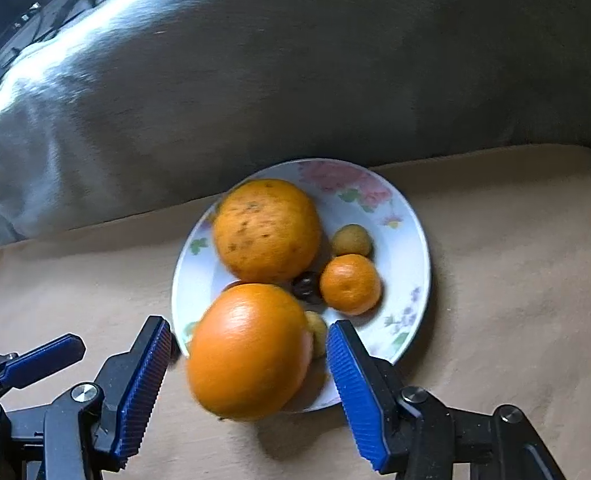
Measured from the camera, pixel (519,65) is 6.4 in away.
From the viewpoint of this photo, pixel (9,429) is 2.1 in away.
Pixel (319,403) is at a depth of 7.1 in.
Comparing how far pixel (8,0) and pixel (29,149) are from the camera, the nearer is pixel (29,149).
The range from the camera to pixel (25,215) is 12.2 in.
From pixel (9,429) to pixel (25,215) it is 14.1 in.
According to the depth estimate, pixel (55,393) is 10.9 in from the camera.
